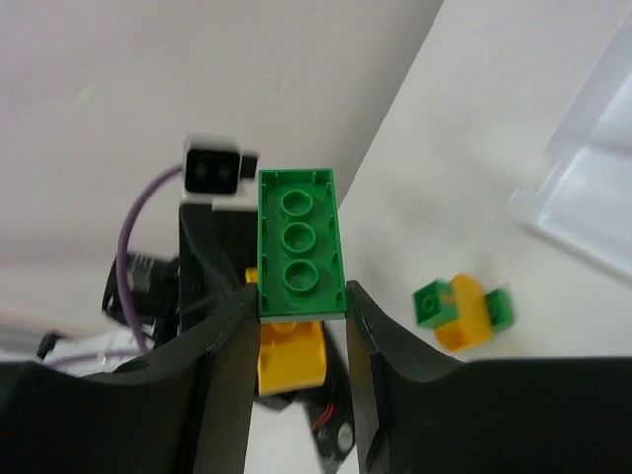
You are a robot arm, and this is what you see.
<question>How far away does point (478,160) sit from the point where this was shot in inches? Digits only.</question>
<answer>16.6</answer>
<question>Range to point (405,169) in inches? Digits only.</question>
<answer>21.4</answer>
<question>Checking: how far is point (478,160) from point (504,192) in inches? Digits only.</question>
<answer>2.4</answer>
<question>For my depth test, please say which of point (544,347) and point (301,32) is the farther object.</question>
<answer>point (301,32)</answer>
